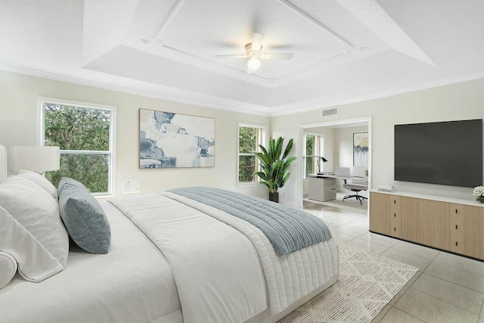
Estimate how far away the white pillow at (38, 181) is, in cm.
190.2
